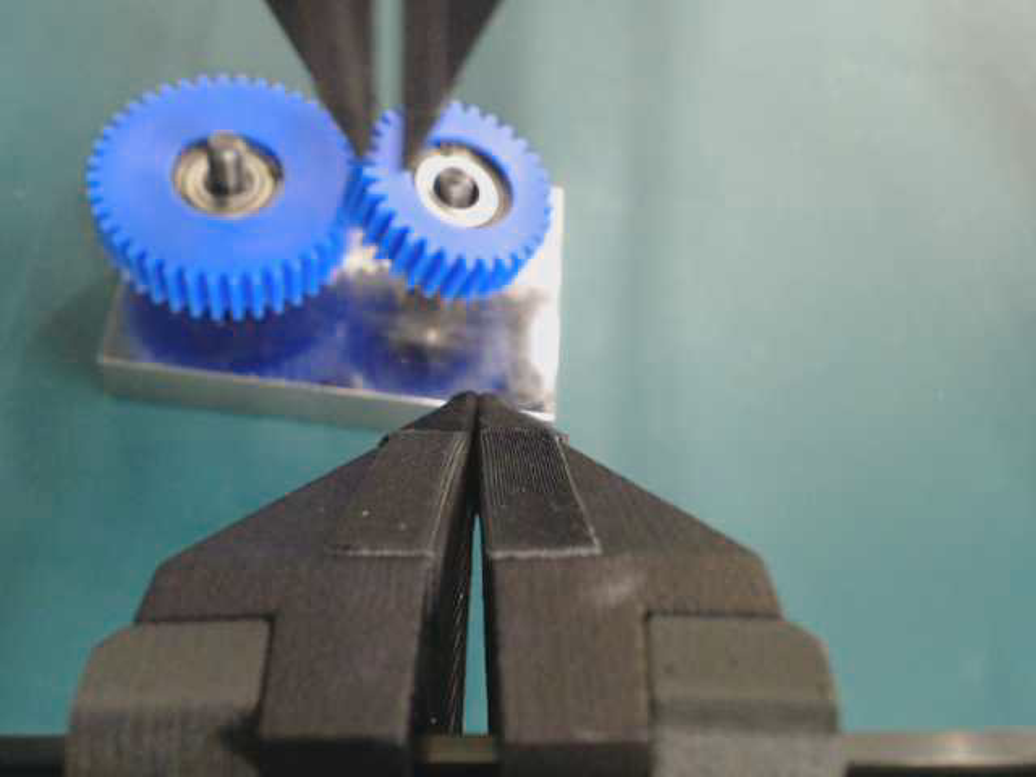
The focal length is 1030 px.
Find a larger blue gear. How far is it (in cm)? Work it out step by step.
Position in the image: (211, 266)
Endpoints: (89, 198), (342, 198)
Span in the image = 342 - 89 = 253 px
Physical span ~ 7.2 cm
Depth = focal length * physical span / span in the image = 1030 * 7.2 / 253 = 29.3 cm
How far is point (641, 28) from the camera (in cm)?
46.7
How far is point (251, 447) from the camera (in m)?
0.333
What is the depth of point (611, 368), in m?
0.369
